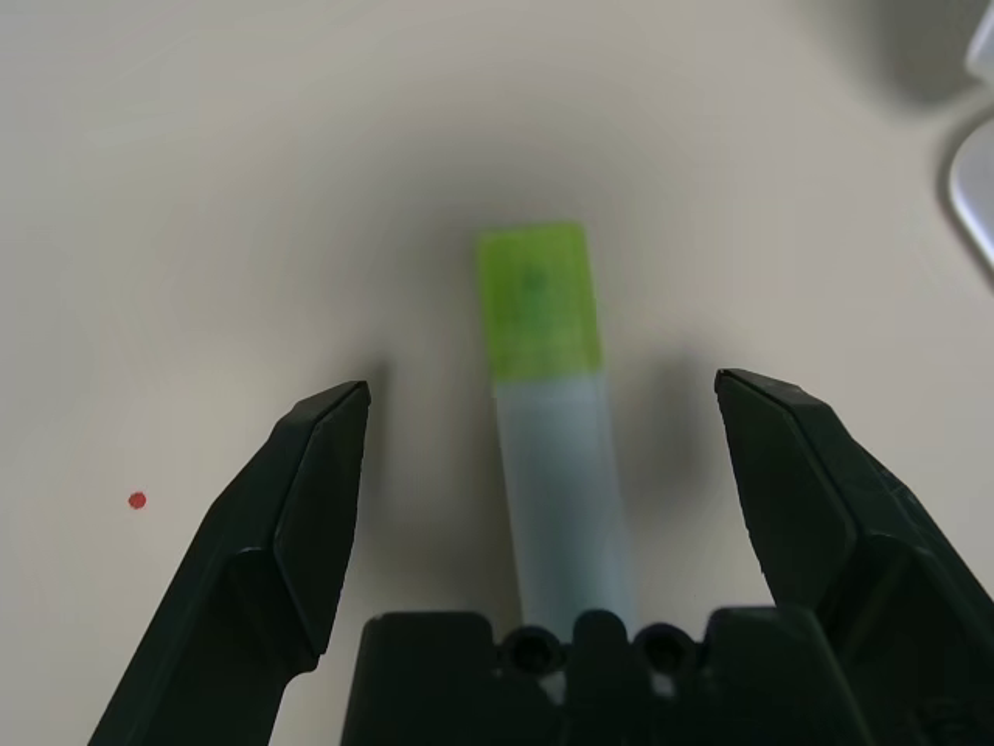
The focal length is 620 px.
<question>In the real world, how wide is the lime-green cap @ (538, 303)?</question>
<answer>Roughly 2.6 centimeters.</answer>
